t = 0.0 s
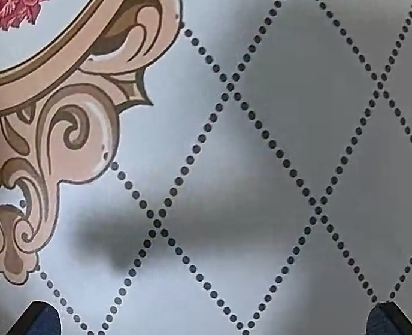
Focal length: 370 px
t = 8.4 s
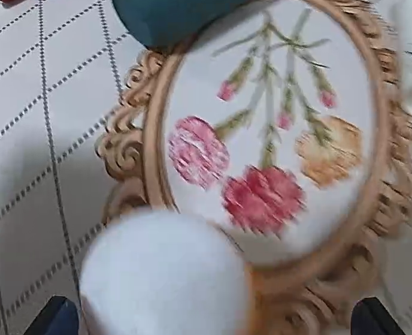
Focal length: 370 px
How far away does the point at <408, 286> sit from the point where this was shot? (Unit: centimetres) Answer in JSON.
{"result_cm": 21.1}
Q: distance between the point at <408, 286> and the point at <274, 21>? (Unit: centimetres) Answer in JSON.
{"result_cm": 23.1}
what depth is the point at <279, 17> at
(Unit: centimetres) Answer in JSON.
{"result_cm": 29.2}
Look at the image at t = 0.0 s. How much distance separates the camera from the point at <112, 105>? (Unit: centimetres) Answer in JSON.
{"result_cm": 16.3}
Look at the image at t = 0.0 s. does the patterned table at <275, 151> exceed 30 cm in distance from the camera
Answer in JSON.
{"result": false}
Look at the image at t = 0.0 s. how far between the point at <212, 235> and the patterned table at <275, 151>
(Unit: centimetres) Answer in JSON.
{"result_cm": 5.0}
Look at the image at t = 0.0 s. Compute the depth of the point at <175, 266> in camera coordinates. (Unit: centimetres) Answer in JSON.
{"result_cm": 17.2}
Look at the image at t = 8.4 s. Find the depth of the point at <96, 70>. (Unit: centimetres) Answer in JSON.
{"result_cm": 30.5}
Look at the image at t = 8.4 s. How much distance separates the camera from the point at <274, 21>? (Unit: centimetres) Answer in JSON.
{"result_cm": 29.0}
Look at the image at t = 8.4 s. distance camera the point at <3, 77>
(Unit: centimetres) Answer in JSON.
{"result_cm": 31.4}
